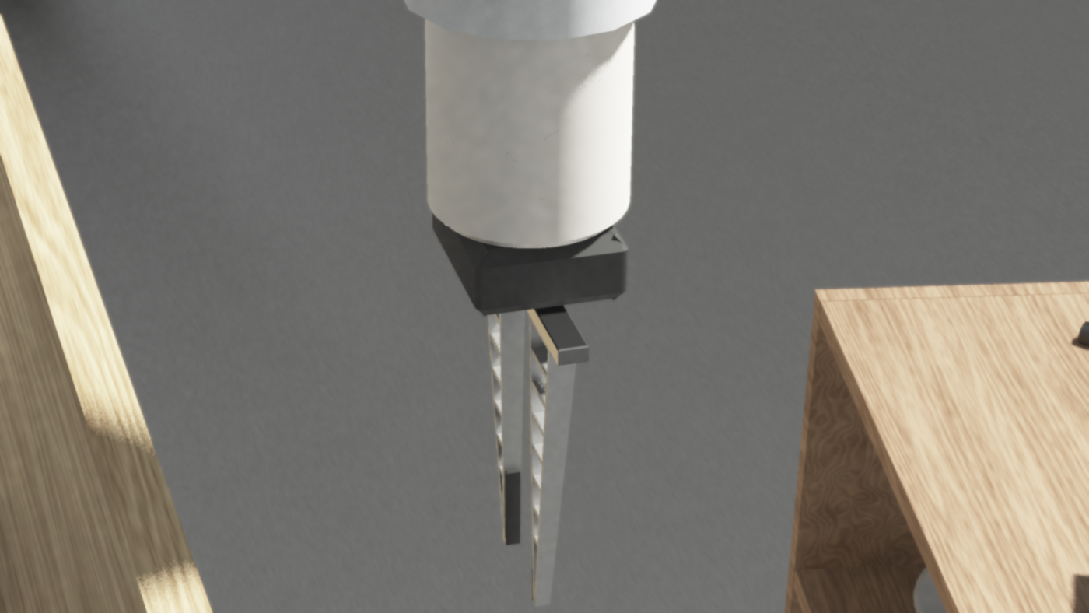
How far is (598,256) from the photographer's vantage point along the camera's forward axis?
35.50 inches

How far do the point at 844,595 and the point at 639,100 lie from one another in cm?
218.2

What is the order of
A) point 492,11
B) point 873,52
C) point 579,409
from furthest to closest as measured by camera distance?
point 873,52, point 579,409, point 492,11

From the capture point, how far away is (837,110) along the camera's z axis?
392.6 centimetres

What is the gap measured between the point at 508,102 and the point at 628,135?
0.050 meters

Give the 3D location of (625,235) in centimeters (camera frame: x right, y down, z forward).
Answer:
(10.3, -9.1, 356.7)

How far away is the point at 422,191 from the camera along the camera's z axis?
11.988ft

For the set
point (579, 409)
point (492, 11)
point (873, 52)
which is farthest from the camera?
point (873, 52)

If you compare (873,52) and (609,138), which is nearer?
(609,138)

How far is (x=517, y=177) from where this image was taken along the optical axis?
0.880 meters

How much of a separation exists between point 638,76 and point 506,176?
3.137m

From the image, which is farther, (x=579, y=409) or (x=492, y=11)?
(x=579, y=409)

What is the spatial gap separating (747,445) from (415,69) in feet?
3.536

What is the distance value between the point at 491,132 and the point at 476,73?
2.0 centimetres

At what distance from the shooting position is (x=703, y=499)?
9.933 ft

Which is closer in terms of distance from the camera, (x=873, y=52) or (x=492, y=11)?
(x=492, y=11)

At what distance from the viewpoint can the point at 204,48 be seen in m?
4.031

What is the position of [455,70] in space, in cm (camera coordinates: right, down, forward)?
(-2.8, -7.4, 87.2)

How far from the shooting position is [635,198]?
365.9 centimetres

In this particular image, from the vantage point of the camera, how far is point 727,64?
4.051 metres

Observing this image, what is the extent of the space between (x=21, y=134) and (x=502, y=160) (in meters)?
0.385

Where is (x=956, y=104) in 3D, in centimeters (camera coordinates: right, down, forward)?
(58.4, -28.6, 395.7)

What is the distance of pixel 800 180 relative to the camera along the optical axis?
146.68 inches
